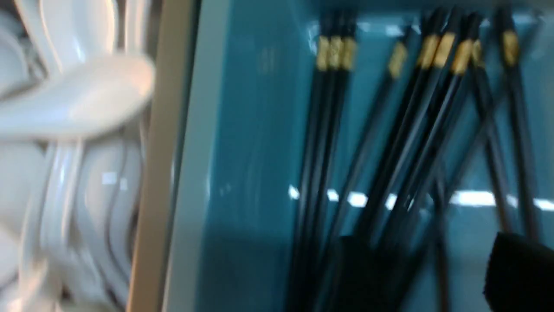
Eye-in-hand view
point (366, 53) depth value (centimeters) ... 23
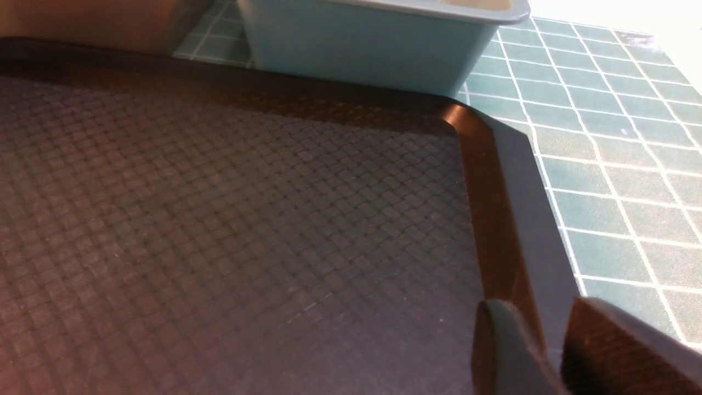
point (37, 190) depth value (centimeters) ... 29
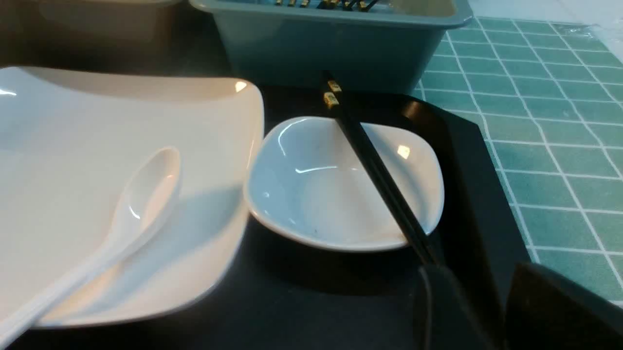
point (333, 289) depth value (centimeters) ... 26
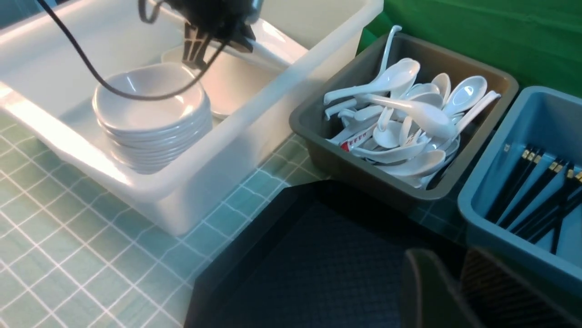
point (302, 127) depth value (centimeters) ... 55
